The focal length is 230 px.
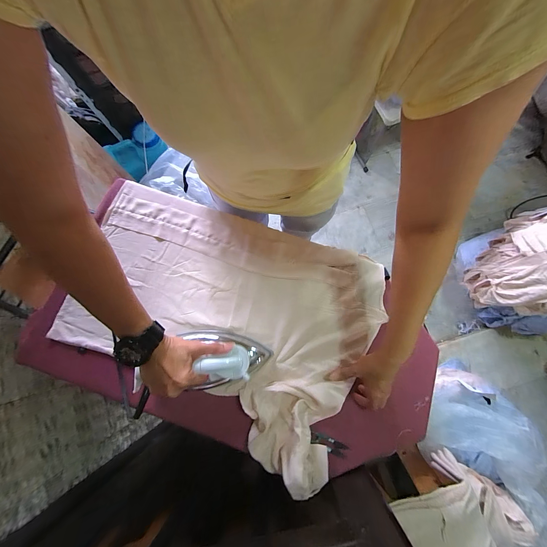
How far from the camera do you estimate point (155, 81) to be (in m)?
0.194

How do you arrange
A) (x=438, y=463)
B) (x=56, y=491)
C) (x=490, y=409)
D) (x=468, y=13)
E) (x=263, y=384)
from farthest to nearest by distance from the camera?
(x=490, y=409) > (x=438, y=463) > (x=56, y=491) > (x=263, y=384) > (x=468, y=13)

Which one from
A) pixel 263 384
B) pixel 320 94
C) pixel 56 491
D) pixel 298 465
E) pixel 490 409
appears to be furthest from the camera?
pixel 490 409

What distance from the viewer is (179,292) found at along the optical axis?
0.525m

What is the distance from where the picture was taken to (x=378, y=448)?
1.481ft

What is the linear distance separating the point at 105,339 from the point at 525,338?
6.023 ft

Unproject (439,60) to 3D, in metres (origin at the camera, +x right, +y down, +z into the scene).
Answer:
(0.117, -0.150, 0.164)

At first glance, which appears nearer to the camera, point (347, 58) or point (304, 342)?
point (347, 58)

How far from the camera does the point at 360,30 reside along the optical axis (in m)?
0.162

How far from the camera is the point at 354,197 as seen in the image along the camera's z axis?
1444 mm

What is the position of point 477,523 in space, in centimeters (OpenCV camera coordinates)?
(58.6, 72.0, 66.7)

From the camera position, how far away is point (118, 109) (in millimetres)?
1305

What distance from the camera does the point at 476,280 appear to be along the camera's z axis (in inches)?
42.91

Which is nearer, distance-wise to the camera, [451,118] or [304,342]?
[451,118]

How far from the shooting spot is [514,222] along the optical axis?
3.524 feet

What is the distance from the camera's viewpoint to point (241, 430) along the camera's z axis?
0.460 m

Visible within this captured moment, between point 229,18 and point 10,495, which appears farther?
point 10,495

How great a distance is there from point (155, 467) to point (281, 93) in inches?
40.61

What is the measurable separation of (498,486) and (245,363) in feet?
3.858

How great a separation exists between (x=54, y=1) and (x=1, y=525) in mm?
836

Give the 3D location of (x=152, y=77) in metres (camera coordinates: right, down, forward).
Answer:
(-0.099, -0.160, 0.190)

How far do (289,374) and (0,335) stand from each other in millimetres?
687

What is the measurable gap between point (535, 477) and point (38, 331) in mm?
1577
